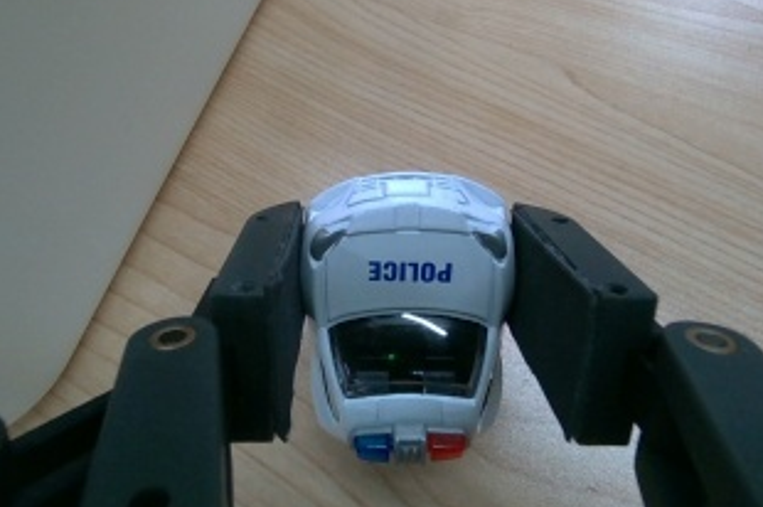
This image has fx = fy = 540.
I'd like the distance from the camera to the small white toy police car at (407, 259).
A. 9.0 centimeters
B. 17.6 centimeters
A

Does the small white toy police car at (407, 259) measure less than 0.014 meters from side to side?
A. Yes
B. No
B

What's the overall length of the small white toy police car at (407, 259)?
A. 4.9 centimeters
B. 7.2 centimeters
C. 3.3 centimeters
A

